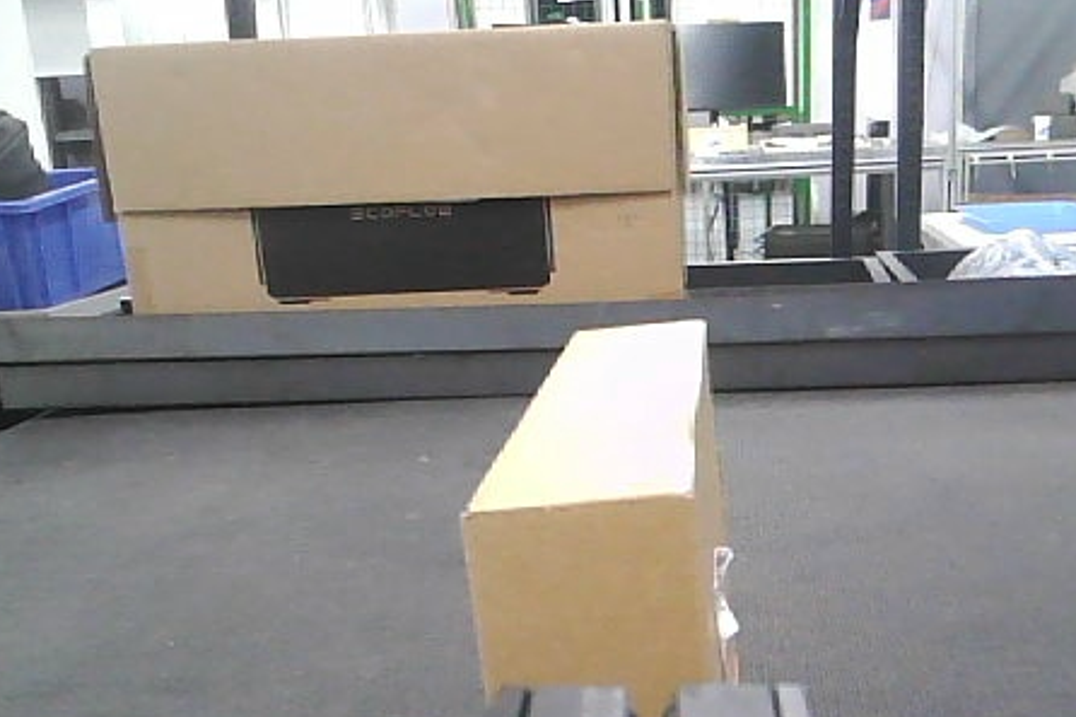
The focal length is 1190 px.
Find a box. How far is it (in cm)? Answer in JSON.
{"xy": [449, 165], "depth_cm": 99.7}
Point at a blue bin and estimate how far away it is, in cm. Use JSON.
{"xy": [42, 249], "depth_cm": 176.8}
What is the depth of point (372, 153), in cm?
100.1
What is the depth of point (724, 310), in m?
0.964
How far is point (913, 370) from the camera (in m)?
0.977
